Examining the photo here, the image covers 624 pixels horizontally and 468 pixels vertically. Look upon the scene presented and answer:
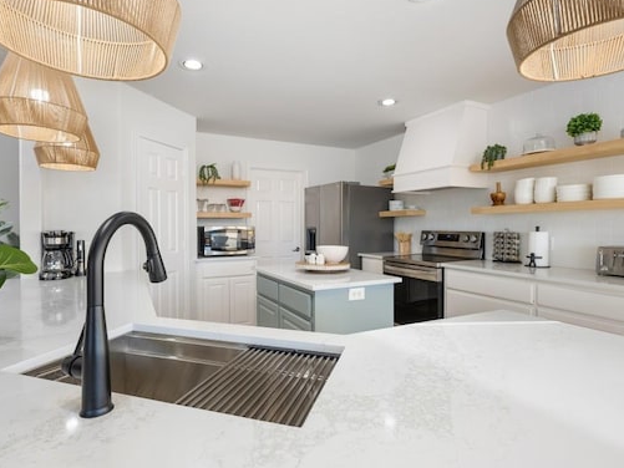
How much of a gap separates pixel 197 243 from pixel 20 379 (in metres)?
3.23

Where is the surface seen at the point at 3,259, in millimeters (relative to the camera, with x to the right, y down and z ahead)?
(-859, 70, 920)

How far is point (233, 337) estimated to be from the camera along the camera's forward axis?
1127 mm

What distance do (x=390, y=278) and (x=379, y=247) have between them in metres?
2.23

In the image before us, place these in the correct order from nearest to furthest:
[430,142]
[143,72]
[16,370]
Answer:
[16,370], [143,72], [430,142]

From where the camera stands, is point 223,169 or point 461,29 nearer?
point 461,29

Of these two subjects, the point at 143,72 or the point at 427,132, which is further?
the point at 427,132

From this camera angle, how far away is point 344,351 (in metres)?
0.98

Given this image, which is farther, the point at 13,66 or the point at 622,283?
the point at 622,283

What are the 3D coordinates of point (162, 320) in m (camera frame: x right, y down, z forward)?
(-0.58, 0.33, 1.30)

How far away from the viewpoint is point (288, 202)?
5.02m

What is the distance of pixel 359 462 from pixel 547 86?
3.60 metres

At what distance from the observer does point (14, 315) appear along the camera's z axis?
1319 millimetres

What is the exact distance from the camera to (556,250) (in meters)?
3.08

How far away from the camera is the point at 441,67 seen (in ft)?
8.78

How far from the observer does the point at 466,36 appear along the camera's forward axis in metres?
2.23

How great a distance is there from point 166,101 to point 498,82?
119 inches

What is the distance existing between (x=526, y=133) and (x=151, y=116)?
350cm

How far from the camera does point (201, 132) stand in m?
4.37

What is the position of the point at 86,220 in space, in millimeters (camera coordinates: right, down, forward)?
(-1840, -108, 2724)

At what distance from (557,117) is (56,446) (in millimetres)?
3795

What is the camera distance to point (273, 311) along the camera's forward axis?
2.56 metres

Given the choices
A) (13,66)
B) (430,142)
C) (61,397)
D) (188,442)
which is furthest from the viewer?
(430,142)
